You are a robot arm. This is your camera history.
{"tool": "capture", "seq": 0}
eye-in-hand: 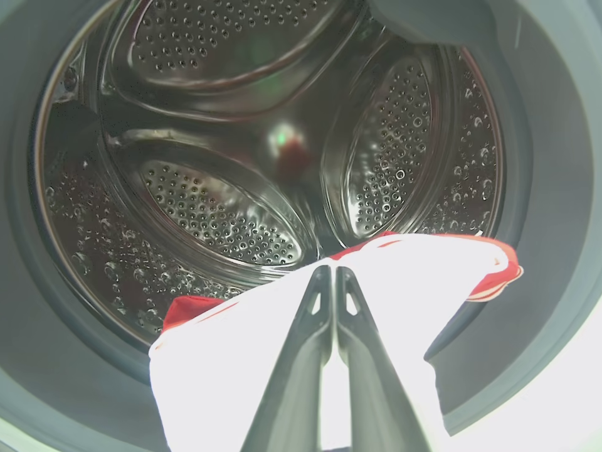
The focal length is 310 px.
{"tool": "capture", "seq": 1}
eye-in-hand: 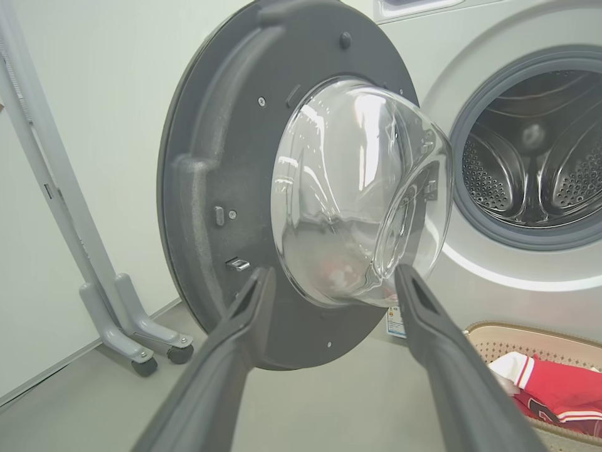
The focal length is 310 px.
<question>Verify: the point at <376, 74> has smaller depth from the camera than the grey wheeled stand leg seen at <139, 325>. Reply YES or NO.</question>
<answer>YES</answer>
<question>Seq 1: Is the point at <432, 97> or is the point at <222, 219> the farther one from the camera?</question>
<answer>The point at <432, 97></answer>
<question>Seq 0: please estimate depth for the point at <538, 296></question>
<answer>146 millimetres</answer>
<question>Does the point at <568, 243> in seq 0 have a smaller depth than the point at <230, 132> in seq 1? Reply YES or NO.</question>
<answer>YES</answer>
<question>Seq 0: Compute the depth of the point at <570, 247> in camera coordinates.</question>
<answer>127 millimetres</answer>
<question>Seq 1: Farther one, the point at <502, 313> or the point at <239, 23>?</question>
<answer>The point at <502, 313></answer>
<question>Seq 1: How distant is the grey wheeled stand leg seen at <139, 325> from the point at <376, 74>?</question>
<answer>708 millimetres</answer>
